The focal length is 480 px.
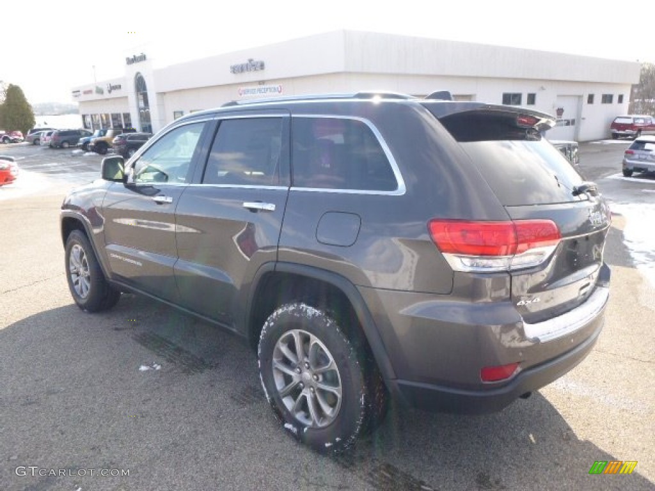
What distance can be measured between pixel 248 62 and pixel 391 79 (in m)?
8.14

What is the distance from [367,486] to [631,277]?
16.0 ft

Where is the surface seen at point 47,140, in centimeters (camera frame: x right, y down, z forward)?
(-2444, -911, 4216)

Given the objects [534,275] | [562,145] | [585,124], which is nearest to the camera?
[534,275]

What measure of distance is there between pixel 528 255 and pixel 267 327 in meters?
1.50

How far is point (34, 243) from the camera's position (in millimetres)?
7930

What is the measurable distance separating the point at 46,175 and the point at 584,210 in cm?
2301

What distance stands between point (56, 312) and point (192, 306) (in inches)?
88.3

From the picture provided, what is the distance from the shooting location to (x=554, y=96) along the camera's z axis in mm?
30578

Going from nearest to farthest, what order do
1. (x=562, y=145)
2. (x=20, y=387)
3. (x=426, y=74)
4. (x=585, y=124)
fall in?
(x=20, y=387) → (x=562, y=145) → (x=426, y=74) → (x=585, y=124)

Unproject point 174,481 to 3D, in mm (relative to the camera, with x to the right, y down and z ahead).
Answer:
(-790, 1224, 2506)

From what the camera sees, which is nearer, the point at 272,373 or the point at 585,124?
the point at 272,373

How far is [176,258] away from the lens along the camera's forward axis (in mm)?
3504

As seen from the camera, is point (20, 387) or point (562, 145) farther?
point (562, 145)

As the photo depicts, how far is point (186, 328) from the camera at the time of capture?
175 inches

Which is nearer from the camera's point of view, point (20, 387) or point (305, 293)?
point (305, 293)

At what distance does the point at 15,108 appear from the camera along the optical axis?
200 ft

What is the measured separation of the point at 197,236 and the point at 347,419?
1571 millimetres

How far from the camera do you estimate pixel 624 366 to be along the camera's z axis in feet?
12.0

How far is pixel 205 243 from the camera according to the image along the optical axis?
323cm

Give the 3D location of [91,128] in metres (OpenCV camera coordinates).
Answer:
(-27.77, -13.72, 56.84)

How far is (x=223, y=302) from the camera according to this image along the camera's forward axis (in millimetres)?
3188

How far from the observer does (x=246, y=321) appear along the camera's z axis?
304 centimetres
